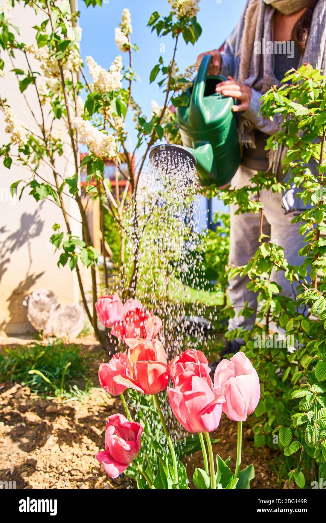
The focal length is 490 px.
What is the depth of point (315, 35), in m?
1.29
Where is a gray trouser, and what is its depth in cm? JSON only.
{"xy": [252, 244], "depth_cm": 168.1}
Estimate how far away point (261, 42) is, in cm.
139.8
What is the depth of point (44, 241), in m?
2.24
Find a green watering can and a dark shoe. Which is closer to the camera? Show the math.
Green watering can: at (210, 129), depth ≈ 132.9 cm
Dark shoe: at (226, 350), depth ≈ 168.3 cm
Compare the depths: 132.9 < 168.3
Closer: green watering can
